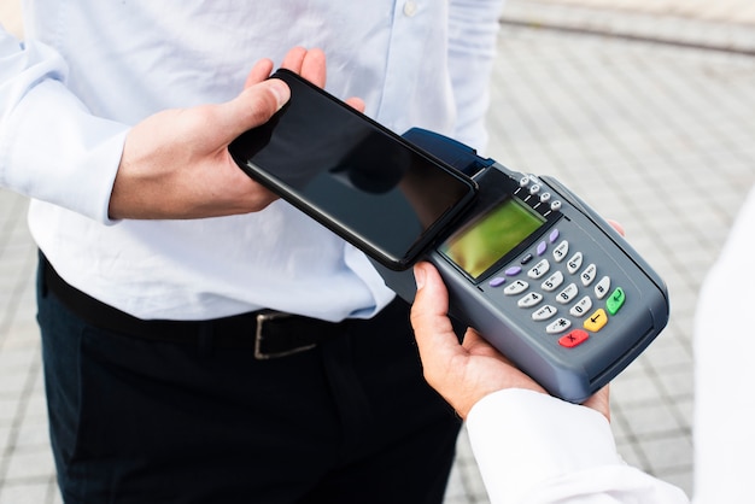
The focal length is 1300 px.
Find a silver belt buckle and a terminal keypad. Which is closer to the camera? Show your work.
Silver belt buckle: pixel (259, 337), depth ≈ 102.0 cm
Terminal keypad: pixel (562, 291), depth ≈ 90.2 cm
Comparison: 90.2 < 102.0
Closer: terminal keypad
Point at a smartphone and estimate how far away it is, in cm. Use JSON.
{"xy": [352, 175], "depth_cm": 95.2}
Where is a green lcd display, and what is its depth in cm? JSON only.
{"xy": [491, 236], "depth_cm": 92.8}
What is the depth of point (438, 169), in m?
0.948
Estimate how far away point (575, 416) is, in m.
0.849
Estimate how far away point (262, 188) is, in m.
0.922
